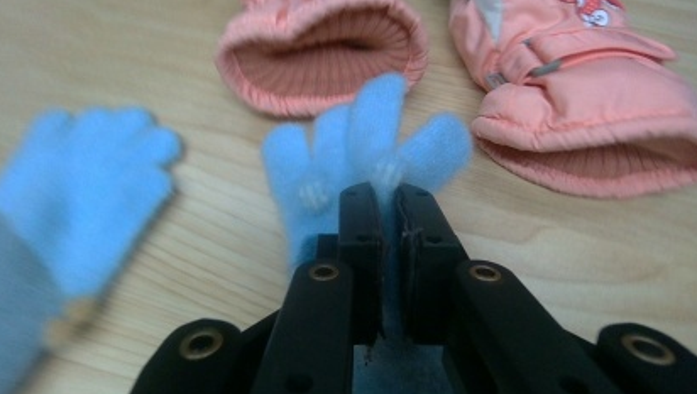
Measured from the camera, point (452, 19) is 21 centimetres away.
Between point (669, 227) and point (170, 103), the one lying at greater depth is point (170, 103).
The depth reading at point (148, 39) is 22 centimetres.
